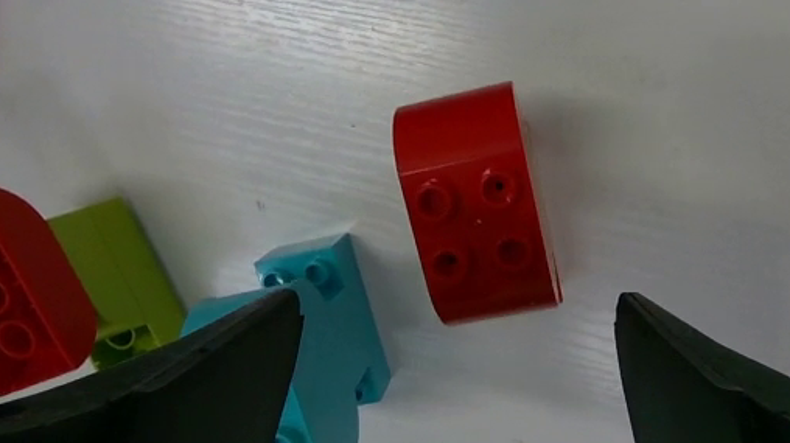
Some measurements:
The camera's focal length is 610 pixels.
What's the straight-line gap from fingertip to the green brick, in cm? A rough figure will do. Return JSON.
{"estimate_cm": 15}
